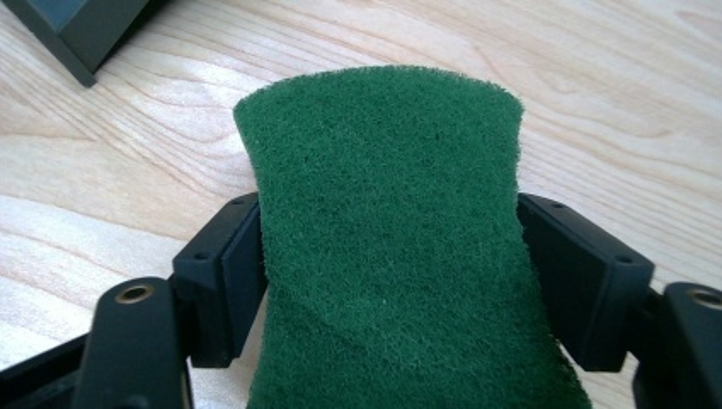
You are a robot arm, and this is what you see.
distance from camera to point (492, 222)	8.1 cm
farther one between point (288, 103) and point (661, 113)	Point (661, 113)
point (57, 288) depth (from camera)	10.2 cm
foreground pick, point (343, 128) vs point (43, 50)	Point (343, 128)
